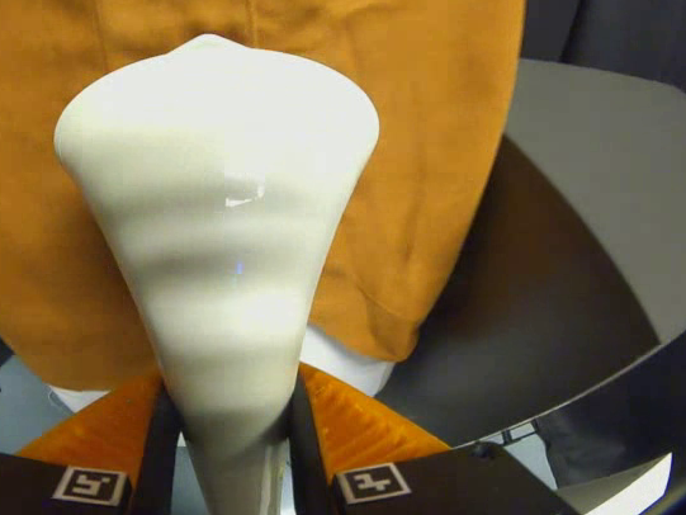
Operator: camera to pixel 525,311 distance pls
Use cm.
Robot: The depth of pixel 525,311 is 25.2 centimetres.
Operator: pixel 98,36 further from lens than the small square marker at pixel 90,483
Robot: yes
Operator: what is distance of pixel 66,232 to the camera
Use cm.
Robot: Pixel 66,232 sits 18.6 centimetres from the camera.
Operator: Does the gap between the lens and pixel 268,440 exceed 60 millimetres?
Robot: yes
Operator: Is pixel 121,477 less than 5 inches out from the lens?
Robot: yes
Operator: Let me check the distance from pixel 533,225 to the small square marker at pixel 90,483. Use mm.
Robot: The estimated distance from the small square marker at pixel 90,483 to pixel 533,225 is 249 millimetres.
